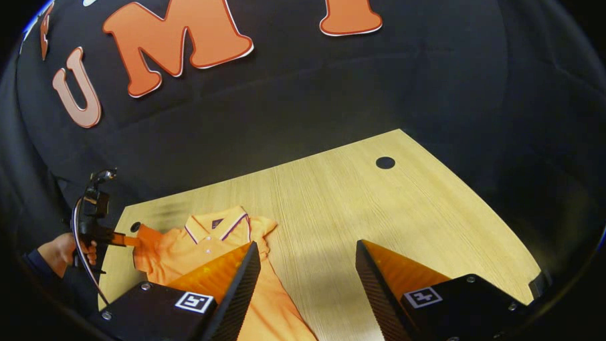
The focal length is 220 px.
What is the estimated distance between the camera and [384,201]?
454 millimetres

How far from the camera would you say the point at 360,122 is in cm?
61.2

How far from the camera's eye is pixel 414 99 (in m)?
0.57

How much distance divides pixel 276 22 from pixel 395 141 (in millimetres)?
513

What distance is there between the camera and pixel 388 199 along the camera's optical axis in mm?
456

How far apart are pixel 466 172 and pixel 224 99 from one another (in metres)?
0.88

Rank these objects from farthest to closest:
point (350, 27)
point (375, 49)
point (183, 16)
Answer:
point (375, 49) → point (350, 27) → point (183, 16)

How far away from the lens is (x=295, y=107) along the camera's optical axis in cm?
53.9

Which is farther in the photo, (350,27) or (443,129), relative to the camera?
(443,129)

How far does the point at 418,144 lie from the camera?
1.914 feet

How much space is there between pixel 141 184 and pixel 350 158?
727 millimetres

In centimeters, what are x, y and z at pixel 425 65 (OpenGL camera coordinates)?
(35.8, 33.5, -48.1)

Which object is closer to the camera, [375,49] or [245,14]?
[245,14]

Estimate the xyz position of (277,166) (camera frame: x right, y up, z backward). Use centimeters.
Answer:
(-8.0, 1.2, -66.9)

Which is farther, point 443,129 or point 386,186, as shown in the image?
point 443,129

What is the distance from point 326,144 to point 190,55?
0.47 metres

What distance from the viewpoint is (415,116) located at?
24.54 inches

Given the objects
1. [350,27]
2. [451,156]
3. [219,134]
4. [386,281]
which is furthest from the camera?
[451,156]

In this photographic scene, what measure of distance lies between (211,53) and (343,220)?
51.7cm

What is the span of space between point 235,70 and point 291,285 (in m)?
0.53

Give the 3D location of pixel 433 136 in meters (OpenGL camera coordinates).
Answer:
(0.453, 0.126, -0.637)

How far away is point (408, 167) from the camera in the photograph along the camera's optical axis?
522mm

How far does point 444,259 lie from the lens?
29.6 cm
